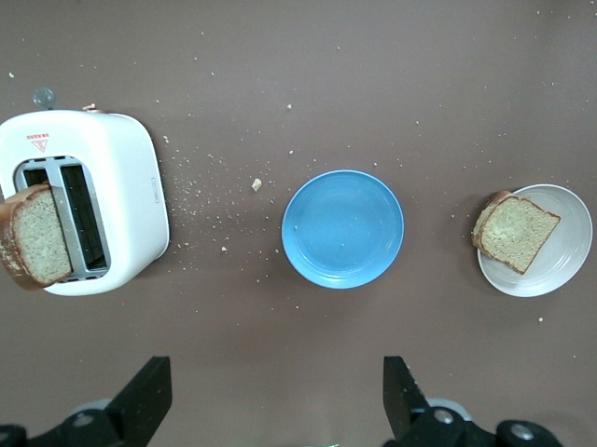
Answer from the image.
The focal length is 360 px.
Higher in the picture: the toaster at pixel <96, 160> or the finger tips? The toaster at pixel <96, 160>
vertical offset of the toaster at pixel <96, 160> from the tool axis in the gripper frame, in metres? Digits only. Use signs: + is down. -0.117
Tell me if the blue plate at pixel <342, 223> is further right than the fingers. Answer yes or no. Yes
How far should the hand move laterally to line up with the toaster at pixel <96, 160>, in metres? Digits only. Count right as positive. -0.223
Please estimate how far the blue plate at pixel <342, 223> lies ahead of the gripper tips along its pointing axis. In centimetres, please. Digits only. 43.7
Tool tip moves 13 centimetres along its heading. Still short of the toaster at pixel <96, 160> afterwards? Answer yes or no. Yes
